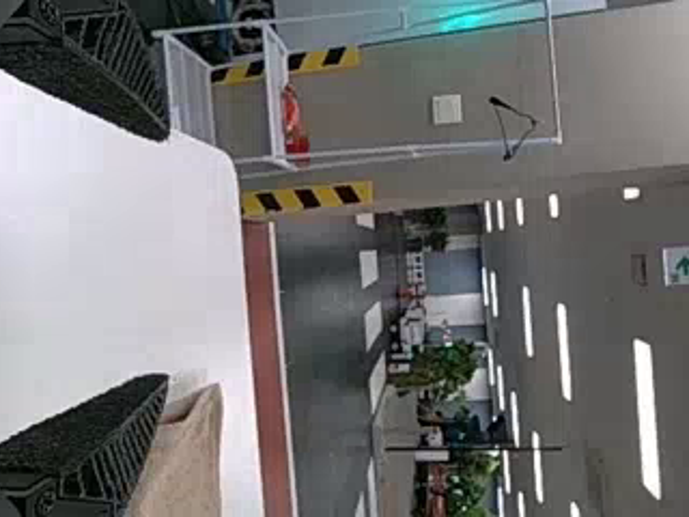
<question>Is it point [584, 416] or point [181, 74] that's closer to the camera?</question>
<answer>point [181, 74]</answer>
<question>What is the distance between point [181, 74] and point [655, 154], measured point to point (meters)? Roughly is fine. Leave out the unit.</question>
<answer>2.0</answer>
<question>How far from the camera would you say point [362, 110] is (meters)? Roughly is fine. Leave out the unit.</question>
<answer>2.1</answer>
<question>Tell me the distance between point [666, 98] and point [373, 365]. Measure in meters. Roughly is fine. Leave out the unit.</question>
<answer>6.3</answer>
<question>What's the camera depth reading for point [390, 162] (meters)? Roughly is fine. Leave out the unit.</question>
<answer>2.1</answer>
